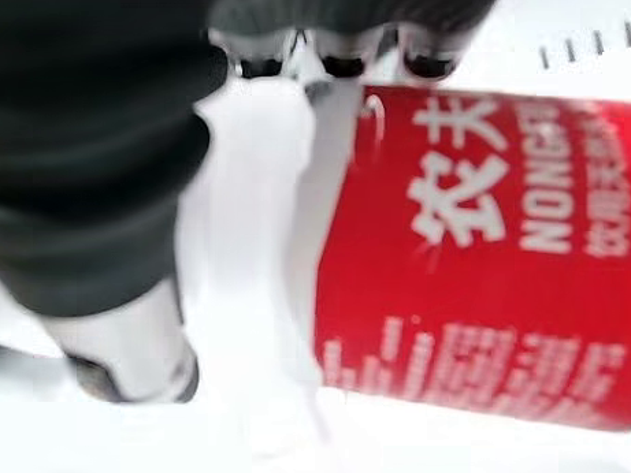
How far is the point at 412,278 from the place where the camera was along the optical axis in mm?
86

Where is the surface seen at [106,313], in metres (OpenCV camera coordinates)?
(-0.034, 0.012, 0.066)

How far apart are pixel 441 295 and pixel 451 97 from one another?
0.045 m

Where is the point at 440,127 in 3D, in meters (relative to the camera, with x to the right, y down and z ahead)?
(0.026, -0.022, 0.095)

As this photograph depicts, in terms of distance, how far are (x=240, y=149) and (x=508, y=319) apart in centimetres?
6.5

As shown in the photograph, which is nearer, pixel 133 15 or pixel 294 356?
pixel 133 15

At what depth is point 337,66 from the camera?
125 mm

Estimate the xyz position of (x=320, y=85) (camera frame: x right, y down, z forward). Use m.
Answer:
(0.001, -0.037, 0.110)

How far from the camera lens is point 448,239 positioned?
0.284ft

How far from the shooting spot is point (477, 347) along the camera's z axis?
3.46 inches

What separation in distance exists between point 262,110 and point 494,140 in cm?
5.0

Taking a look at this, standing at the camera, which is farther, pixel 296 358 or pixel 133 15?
pixel 296 358

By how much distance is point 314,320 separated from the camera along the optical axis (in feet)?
0.305

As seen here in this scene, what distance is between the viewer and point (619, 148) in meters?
0.095

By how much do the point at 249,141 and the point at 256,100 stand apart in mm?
11

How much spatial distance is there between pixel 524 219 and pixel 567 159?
0.016 m

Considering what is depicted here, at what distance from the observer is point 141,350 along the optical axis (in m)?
0.077

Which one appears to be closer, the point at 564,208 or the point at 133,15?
the point at 133,15

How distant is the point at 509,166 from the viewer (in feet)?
0.299

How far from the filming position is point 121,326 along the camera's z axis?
0.070m
